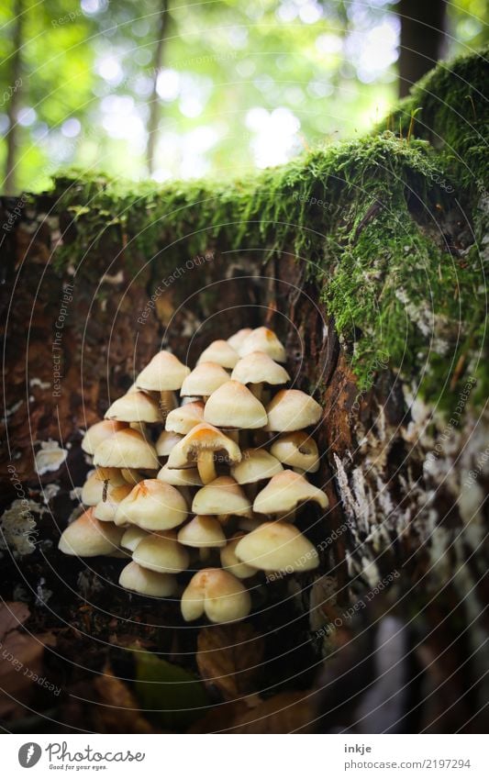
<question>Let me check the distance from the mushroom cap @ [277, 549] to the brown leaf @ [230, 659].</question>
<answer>Looks like 60 mm.</answer>
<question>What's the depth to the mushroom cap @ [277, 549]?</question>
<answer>I'd estimate 244 mm.</answer>
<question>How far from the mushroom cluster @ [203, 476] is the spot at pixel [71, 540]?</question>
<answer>Best guess: 83 mm.</answer>
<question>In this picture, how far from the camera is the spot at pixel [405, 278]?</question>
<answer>It's roughly 252 mm from the lens.</answer>
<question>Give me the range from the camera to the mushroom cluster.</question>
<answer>The depth is 274 mm.</answer>
